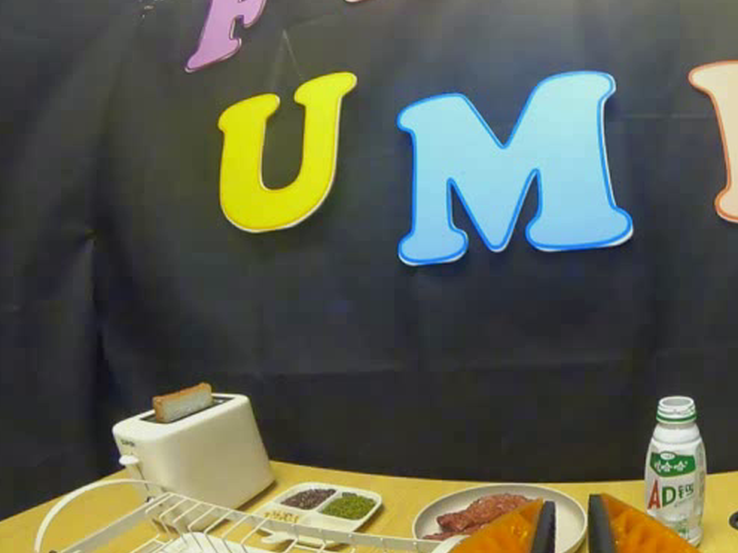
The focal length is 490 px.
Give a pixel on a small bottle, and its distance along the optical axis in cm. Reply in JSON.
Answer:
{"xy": [676, 467], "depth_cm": 32.1}

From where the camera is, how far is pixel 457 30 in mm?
708

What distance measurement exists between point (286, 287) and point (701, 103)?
2.335ft

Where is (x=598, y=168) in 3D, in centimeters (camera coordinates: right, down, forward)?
(29.5, -17.2, 58.4)

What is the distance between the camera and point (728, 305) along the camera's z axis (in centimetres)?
49.4

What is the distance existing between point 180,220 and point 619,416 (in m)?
0.877

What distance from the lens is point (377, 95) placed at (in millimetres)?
760

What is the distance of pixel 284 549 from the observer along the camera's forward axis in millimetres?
476

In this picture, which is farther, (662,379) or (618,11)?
(618,11)

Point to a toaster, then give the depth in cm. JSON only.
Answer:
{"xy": [192, 449], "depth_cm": 56.4}

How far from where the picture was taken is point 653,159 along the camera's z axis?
0.551 m

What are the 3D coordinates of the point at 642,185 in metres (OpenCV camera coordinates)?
(0.347, -0.146, 0.557)

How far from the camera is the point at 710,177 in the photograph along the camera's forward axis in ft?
1.688

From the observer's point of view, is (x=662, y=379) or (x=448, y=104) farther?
(x=448, y=104)

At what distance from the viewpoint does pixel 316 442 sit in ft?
2.553

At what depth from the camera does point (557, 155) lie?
2.011ft

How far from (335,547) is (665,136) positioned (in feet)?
2.389

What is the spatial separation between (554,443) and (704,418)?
0.696 ft

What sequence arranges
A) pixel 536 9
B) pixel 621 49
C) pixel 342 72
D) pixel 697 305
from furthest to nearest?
pixel 342 72
pixel 536 9
pixel 621 49
pixel 697 305
